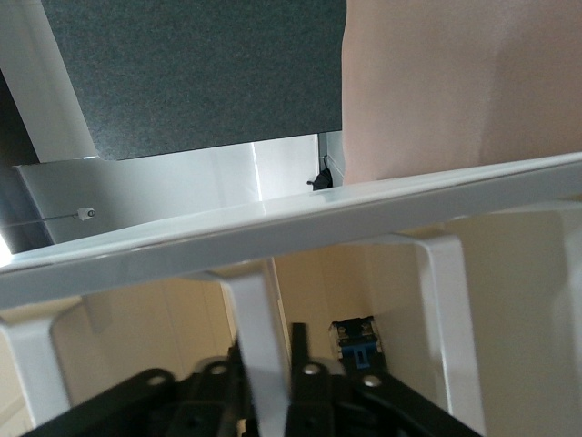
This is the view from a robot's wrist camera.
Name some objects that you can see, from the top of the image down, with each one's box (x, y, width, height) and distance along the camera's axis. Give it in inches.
beige fabric: [343, 0, 239, 183]; 11.4 in
black and blue device: [330, 316, 57, 57]; 9.5 in

